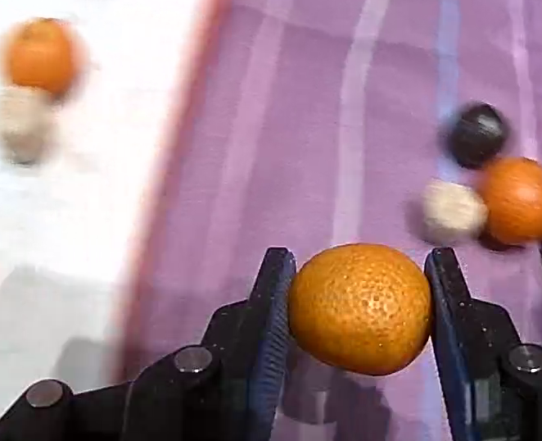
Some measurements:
Question: Which is farther away in this picture, the mandarin @ (361, 307) or the pale chunk @ (451, 211)? Return JSON.
Answer: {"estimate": "pale chunk"}

Question: How far into the scene is pixel (339, 356), counting from the camera (m)? Return JSON.
Answer: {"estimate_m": 0.105}

Question: Judging from the image, how far is the pale chunk @ (451, 211) from the mandarin @ (361, 307) (m)? Return JSON.
Answer: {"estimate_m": 0.096}

